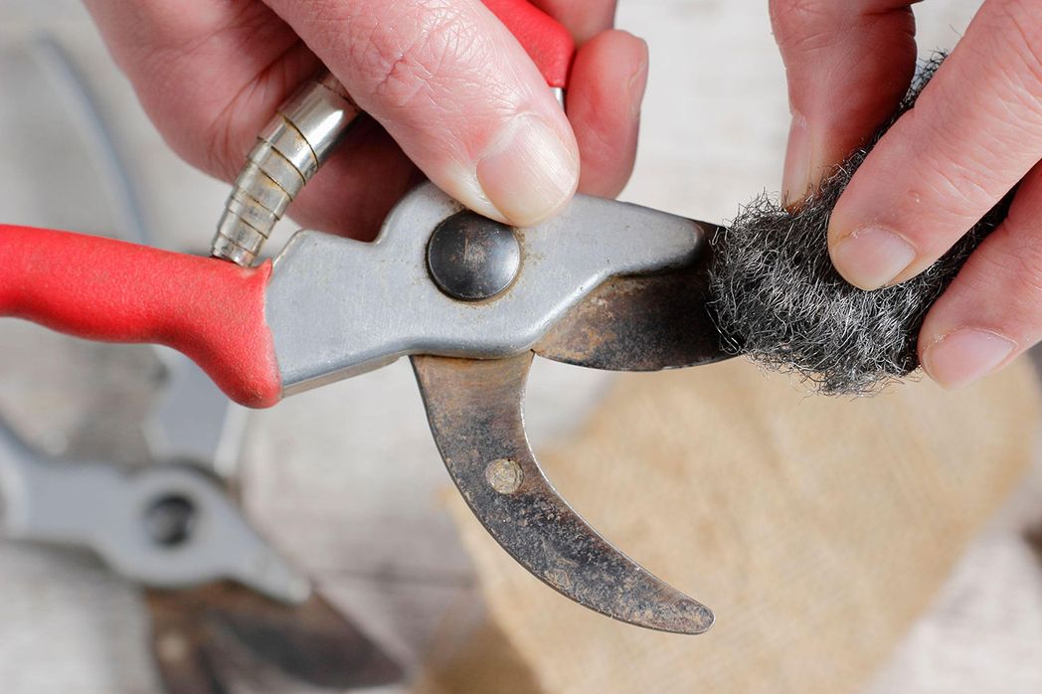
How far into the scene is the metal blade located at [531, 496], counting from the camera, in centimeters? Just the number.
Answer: 22.5
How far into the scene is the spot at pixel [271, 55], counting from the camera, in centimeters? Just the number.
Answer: 28.1
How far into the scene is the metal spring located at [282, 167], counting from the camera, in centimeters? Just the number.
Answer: 23.3
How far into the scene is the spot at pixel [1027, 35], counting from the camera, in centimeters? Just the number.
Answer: 20.2
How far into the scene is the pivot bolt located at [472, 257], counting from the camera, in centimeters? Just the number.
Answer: 22.9
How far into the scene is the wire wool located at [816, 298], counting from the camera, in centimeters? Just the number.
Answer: 21.9
